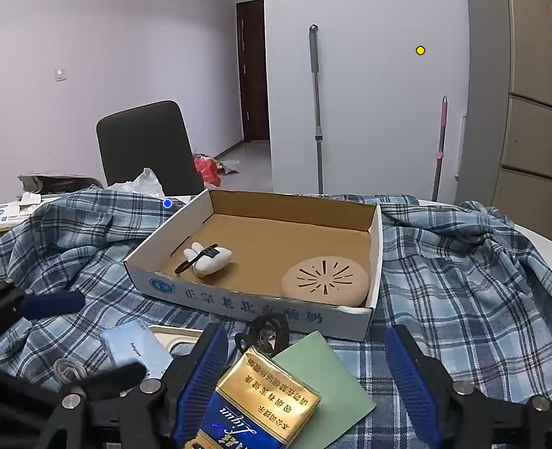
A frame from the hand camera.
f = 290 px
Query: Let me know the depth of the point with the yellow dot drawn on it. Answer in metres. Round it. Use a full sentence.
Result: In this image, the depth of the point with the yellow dot drawn on it is roughly 1.03 meters.
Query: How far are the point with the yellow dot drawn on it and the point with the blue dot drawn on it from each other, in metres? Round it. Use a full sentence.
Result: The actual distance between the point with the yellow dot drawn on it and the point with the blue dot drawn on it is close to 1.26 meters.
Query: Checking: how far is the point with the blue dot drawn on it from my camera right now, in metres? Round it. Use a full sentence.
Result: Looking through the camera, the point with the blue dot drawn on it is about 0.42 meters away.
